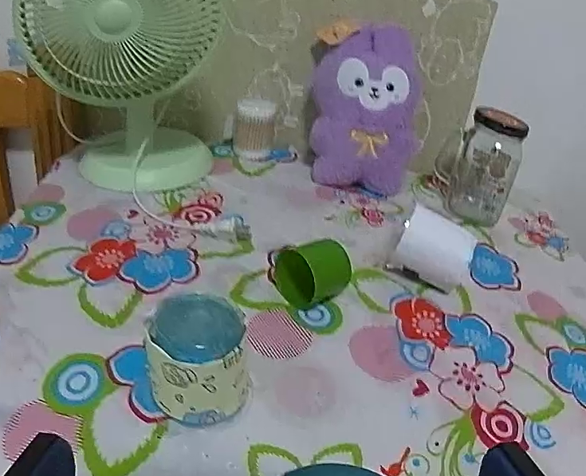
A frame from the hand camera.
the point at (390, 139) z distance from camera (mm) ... 604
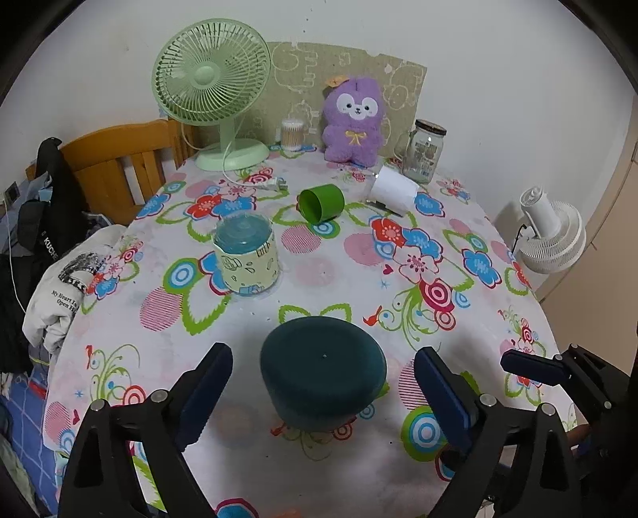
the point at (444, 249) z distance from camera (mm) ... 354
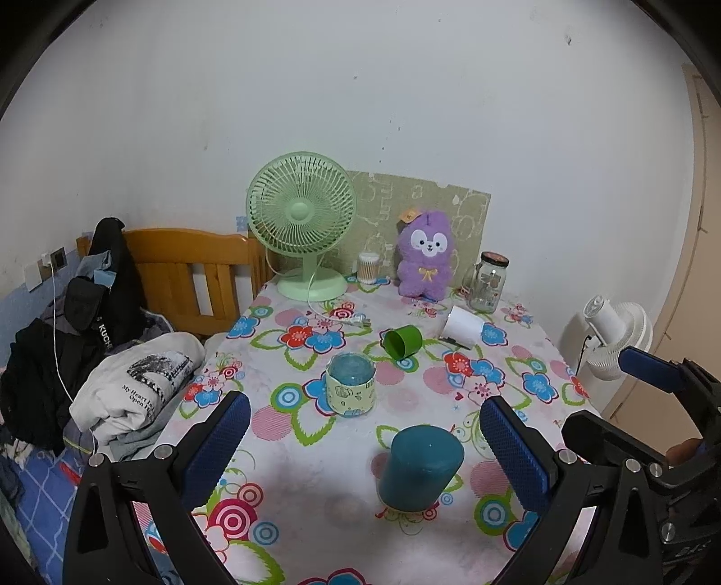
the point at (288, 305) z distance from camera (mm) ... 603
